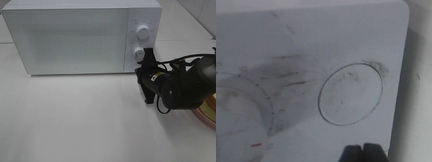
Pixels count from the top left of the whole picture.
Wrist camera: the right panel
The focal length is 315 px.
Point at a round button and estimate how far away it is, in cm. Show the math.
Location: (350, 93)
Edge pixels: (323, 116), (378, 72)
Apparent size = √((378 − 323)² + (116 − 72)²) = 70 px
True size ≈ 3.5 cm
Distance from the camera = focal length × true size ÷ apparent size = 315 × 3.5 ÷ 70 = 15.8 cm
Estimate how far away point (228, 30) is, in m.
0.116
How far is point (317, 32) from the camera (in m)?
0.132
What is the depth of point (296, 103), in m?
0.143
